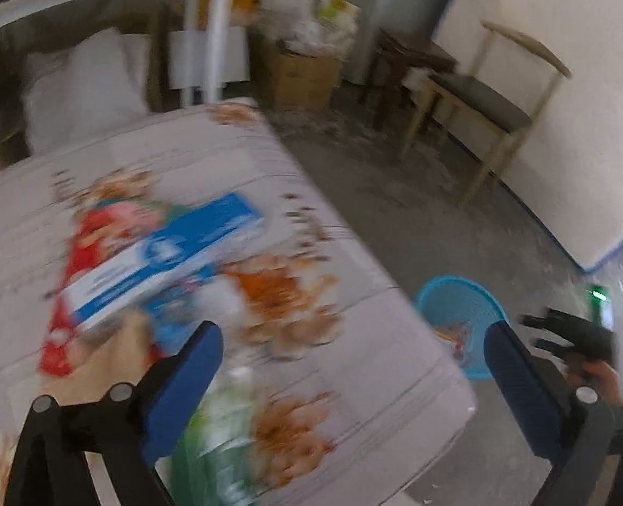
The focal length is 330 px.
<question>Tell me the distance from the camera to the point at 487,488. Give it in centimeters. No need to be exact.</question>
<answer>57 centimeters</answer>
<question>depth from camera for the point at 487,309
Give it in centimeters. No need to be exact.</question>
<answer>68 centimeters</answer>
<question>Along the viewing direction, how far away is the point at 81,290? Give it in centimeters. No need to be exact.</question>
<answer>22 centimeters</answer>
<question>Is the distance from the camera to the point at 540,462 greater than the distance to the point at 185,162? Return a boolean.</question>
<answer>True</answer>
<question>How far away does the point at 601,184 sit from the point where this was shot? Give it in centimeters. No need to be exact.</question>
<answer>92 centimeters</answer>
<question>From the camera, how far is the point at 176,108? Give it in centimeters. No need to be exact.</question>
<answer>124 centimeters</answer>
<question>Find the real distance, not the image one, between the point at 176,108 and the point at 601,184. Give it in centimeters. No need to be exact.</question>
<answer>186 centimeters</answer>
